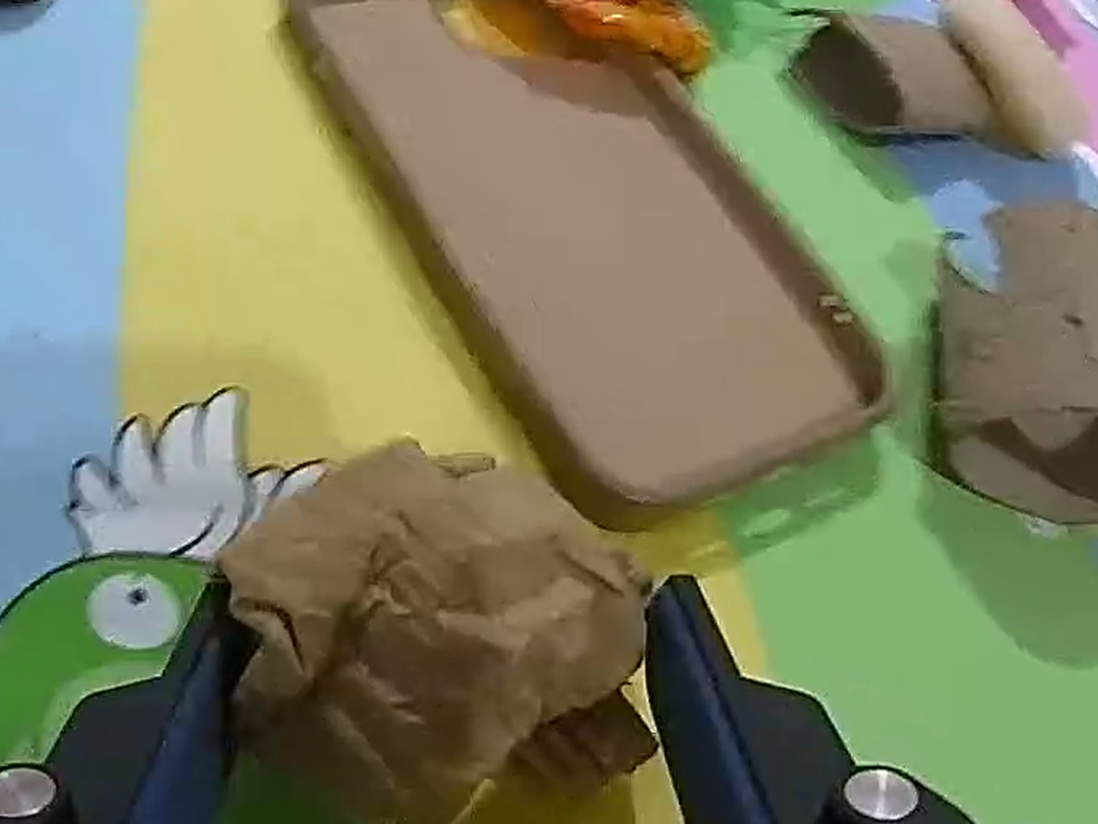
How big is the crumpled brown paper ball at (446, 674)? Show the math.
Physical size ≈ 4.3 cm
Opposite edges: (419, 445), (463, 815)
Size in the image = √((463 - 419)² + (815 - 445)²) = 373 px
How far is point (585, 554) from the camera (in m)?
0.109
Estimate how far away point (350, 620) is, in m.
0.100
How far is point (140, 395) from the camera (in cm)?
14.8
